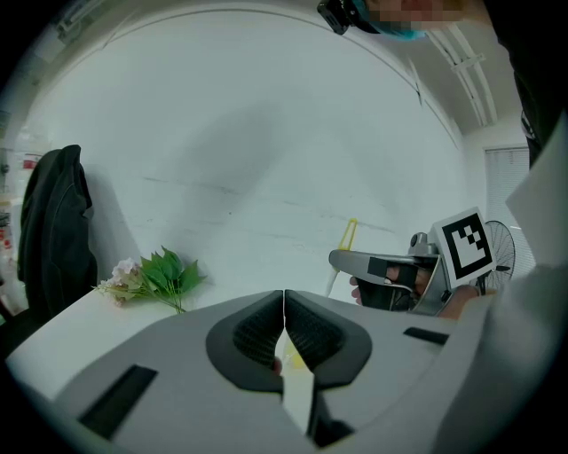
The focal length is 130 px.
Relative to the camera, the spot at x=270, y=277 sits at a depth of 45cm.
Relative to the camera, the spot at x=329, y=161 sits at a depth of 42cm.
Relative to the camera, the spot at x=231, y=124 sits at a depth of 34cm.
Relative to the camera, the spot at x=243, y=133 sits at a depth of 35cm.
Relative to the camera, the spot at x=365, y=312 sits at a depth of 6cm.
